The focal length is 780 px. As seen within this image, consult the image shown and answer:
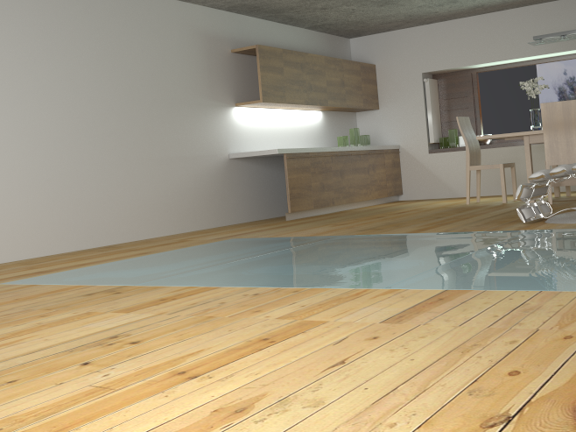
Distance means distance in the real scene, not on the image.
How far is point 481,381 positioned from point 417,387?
150mm

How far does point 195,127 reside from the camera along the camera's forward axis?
27.1 ft

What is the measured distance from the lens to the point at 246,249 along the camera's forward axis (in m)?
5.65

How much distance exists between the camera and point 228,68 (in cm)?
880

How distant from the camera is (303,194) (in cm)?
886

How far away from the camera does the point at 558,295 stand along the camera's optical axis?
2872mm

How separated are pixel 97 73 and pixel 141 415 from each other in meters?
5.73

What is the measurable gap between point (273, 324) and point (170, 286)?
4.42 feet

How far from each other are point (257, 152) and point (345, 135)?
2915mm

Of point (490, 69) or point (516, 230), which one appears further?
point (490, 69)

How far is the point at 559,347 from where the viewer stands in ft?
6.97

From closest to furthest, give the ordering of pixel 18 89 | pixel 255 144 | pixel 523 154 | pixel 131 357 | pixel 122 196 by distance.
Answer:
pixel 131 357 < pixel 18 89 < pixel 122 196 < pixel 255 144 < pixel 523 154

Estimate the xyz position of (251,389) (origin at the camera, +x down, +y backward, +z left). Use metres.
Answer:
(0.43, -1.94, 0.09)

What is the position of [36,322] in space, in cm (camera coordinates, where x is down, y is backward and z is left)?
(43, -320, 103)

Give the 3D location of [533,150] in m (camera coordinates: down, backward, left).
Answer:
(-0.86, -10.21, -3.21)

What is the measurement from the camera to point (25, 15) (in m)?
6.37

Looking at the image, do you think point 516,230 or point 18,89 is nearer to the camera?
point 516,230

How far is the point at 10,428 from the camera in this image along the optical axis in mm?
1780

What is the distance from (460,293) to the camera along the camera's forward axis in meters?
3.07

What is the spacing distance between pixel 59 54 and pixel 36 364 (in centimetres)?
480

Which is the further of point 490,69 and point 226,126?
point 490,69

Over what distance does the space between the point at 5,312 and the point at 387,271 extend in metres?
1.82

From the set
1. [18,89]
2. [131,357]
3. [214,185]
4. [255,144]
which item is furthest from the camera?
[255,144]
